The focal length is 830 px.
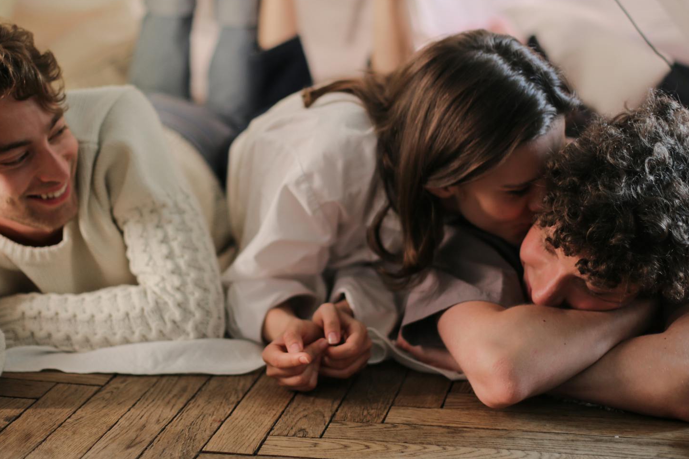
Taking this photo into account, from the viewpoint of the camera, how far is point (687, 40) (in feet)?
5.39

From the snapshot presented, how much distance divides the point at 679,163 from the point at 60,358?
929mm

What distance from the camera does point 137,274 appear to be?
1297mm

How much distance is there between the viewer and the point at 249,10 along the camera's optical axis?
6.59 feet

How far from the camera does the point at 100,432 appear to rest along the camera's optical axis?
1.07 metres

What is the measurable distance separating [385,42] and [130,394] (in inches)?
47.7

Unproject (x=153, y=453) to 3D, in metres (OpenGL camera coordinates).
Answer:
(-0.23, -0.27, -1.02)

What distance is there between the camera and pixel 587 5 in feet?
6.74

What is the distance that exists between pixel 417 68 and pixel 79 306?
653mm

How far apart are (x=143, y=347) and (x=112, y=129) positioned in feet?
1.18

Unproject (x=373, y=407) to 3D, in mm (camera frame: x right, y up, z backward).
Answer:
(39, -242, -1141)

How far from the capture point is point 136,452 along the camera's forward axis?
1.02 m

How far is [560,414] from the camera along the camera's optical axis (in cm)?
110

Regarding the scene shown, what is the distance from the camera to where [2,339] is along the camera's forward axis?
1189mm

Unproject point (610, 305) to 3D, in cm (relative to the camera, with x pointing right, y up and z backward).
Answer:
(35, -10, -111)

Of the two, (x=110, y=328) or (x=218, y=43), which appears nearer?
(x=110, y=328)

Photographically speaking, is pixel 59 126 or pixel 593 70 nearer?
pixel 59 126

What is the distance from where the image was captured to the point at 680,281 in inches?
39.8

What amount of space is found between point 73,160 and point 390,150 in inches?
19.5

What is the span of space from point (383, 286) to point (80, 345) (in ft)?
1.62

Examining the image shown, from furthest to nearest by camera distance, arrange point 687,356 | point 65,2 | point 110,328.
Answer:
point 65,2
point 110,328
point 687,356

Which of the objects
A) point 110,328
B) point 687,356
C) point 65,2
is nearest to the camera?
point 687,356
